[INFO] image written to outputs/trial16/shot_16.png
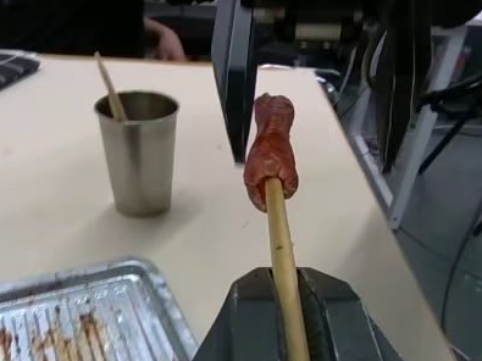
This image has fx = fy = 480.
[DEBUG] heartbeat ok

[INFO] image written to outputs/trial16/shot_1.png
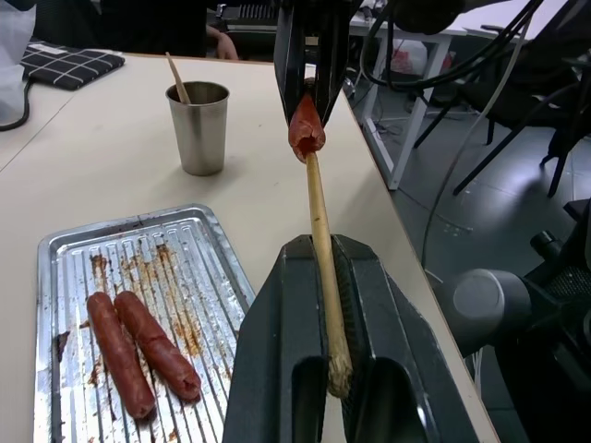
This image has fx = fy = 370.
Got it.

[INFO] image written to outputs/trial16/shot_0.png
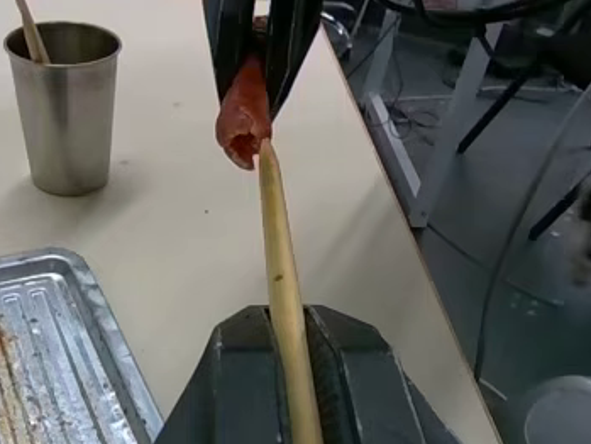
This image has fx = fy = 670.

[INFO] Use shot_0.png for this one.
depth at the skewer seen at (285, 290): 9.7 cm.
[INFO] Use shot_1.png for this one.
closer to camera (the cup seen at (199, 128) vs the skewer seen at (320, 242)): The skewer.
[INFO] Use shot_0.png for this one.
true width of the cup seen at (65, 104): 5.1 cm.
